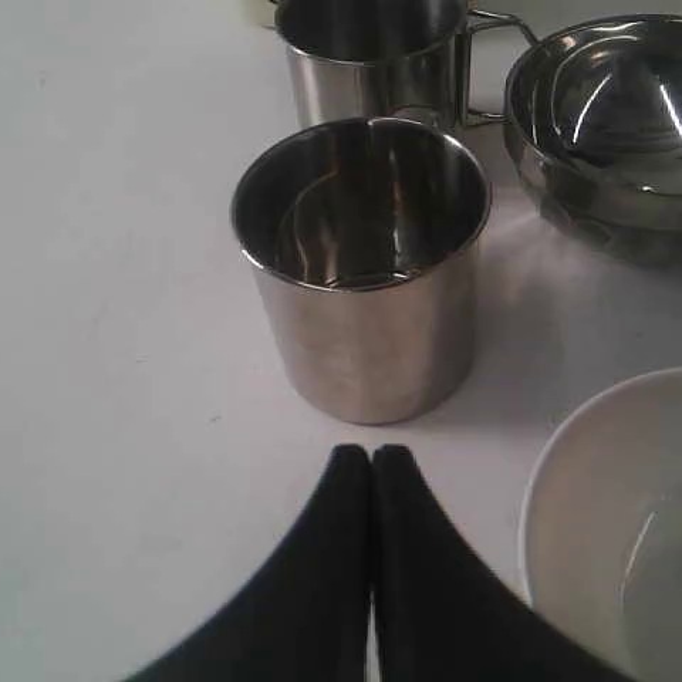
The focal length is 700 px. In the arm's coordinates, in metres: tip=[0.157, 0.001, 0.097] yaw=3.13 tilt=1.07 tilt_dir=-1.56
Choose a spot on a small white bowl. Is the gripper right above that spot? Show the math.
Small white bowl: at (671, 515)
Where the gripper would land: (385, 662)
Error right in the picture ≈ 0.088 m
Error up in the picture ≈ 0.040 m
Picture right, in the arm's axes = (cos(yaw), sin(yaw)) = (cos(3.13), sin(3.13)) = (-1.000, 0.012)
Picture up, in the arm's axes = (-sin(yaw), cos(yaw)) = (-0.012, -1.000)
Move = error right × picture right + error up × picture up = 0.088 × (-1.000, 0.012) + 0.040 × (-0.012, -1.000) = (-0.088, -0.039) m
Goal = tip + move = (0.157, 0.001) + (-0.088, -0.039) = (0.069, -0.038) m
Distance to move = √((-0.088)² + (-0.039)²) = 0.096 m
Lined up (within 0.02 m)? 0.096 ≥ 0.02, so no
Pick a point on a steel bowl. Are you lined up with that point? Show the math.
Steel bowl: at (662, 134)
Where the gripper would land: (385, 662)
Error right in the picture ≈ 0.123 m
Error up in the picture ≈ 0.197 m
Picture right, in the arm's axes = (cos(yaw), sin(yaw)) = (cos(3.13), sin(3.13)) = (-1.000, 0.012)
Picture up, in the arm's axes = (-sin(yaw), cos(yaw)) = (-0.012, -1.000)
Move = error right × picture right + error up × picture up = 0.123 × (-1.000, 0.012) + 0.197 × (-0.012, -1.000) = (-0.125, -0.196) m
Goal = tip + move = (0.157, 0.001) + (-0.125, -0.196) = (0.032, -0.195) m
Distance to move = √((-0.125)² + (-0.196)²) = 0.232 m
Lined up (within 0.02 m)? 0.232 ≥ 0.02, so no
